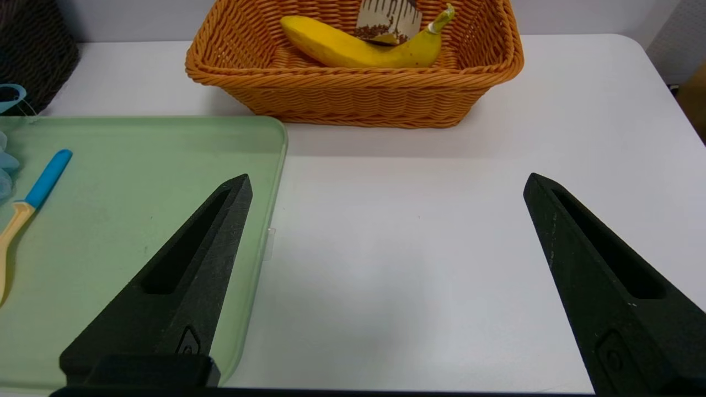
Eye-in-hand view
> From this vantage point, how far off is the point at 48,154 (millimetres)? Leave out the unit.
377
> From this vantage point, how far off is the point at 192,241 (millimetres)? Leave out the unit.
92
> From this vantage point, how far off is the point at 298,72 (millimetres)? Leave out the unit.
296
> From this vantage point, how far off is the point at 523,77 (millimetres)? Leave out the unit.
414
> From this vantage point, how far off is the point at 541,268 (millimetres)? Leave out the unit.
281
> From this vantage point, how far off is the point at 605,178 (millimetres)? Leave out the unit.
328
